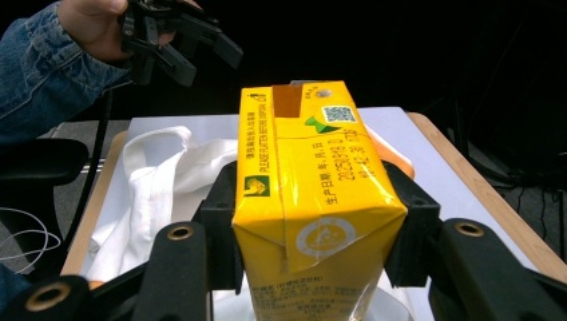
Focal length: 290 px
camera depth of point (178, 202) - 0.331 metres
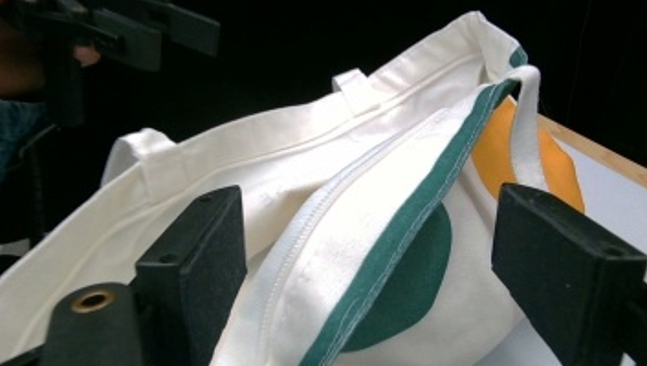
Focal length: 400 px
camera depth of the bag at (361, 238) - 0.125 metres
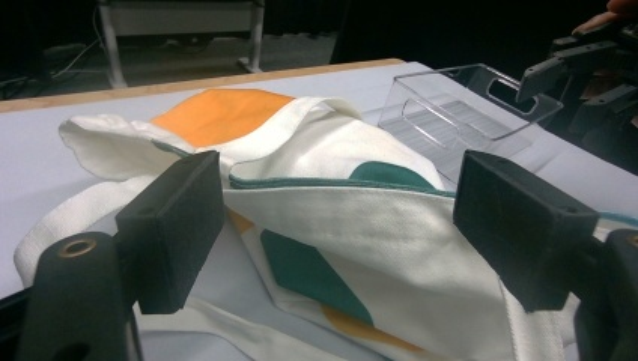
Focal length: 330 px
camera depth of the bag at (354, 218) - 0.172 metres
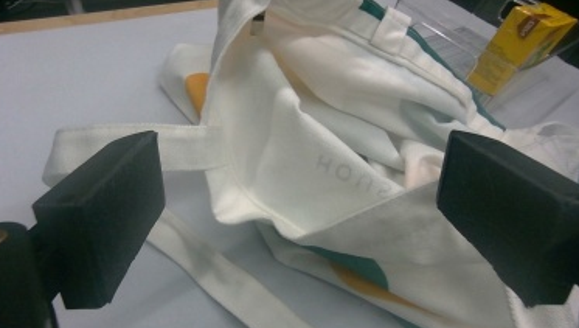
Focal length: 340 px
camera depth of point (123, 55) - 0.341 metres
